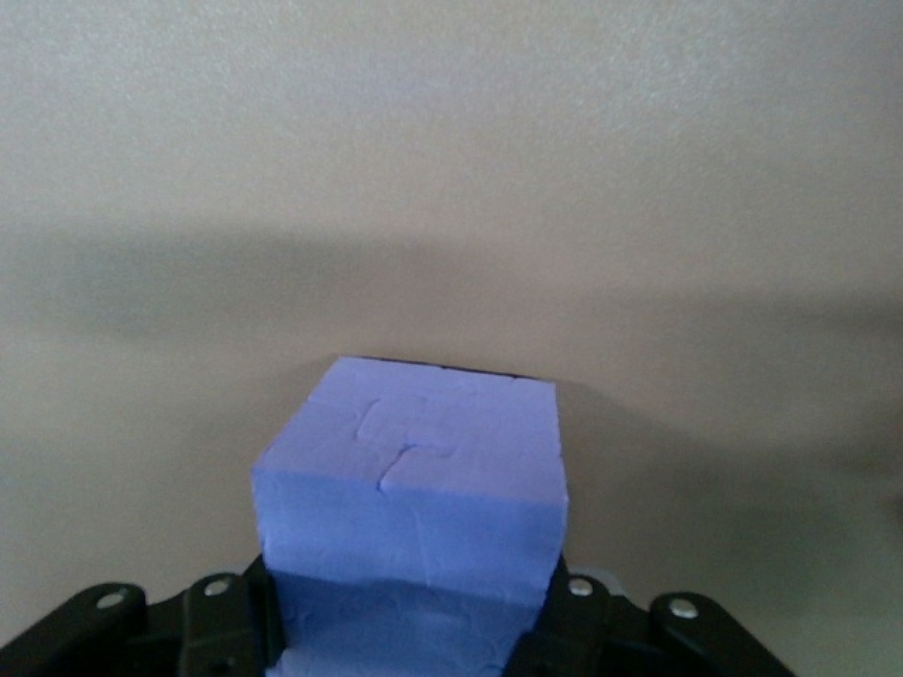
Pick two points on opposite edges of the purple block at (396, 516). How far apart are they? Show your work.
Real size ≈ 6.1 cm
Edges: (257, 516), (565, 516)
Apparent size = 565 − 257 = 308 px
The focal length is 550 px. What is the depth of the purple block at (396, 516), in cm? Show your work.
Distance from the camera = focal length × real size / apparent size = 550 × 6.1 / 308 = 10.9 cm
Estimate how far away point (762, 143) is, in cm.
13.8
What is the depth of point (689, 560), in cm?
17.8
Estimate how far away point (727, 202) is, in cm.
14.3
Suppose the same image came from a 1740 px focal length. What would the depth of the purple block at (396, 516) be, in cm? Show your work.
Distance from the camera = focal length × real size / apparent size = 1740 × 6.1 / 308 = 34.5 cm
